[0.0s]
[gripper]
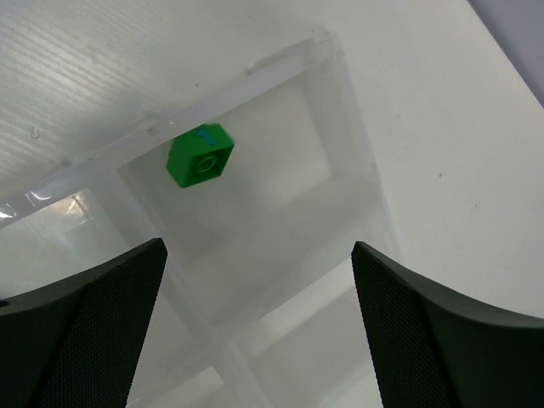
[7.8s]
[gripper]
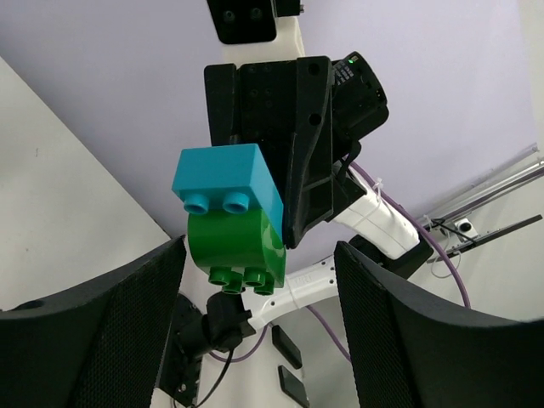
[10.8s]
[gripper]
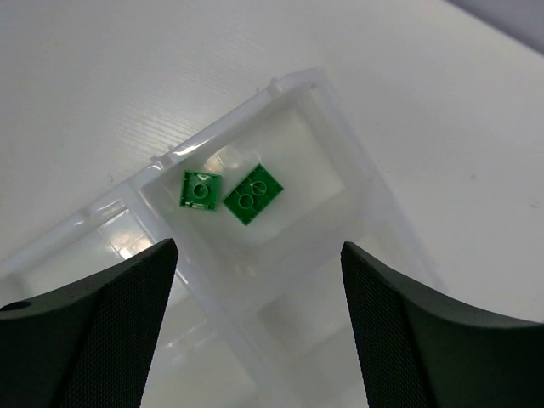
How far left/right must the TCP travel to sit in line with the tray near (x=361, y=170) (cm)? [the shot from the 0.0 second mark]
right: 8.7
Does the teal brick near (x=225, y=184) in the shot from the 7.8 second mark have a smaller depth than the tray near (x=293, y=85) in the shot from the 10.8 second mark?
yes
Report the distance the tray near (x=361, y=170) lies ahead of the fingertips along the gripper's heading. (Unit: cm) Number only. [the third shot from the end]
13.9
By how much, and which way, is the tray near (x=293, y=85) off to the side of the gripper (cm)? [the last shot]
right: 2.1
